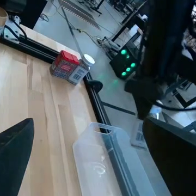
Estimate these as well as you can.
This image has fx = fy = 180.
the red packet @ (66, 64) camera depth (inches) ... 22.3
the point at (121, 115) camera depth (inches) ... 104.4
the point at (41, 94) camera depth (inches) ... 18.8
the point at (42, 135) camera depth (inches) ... 15.5
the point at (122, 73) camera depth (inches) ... 144.7
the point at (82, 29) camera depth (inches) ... 164.0
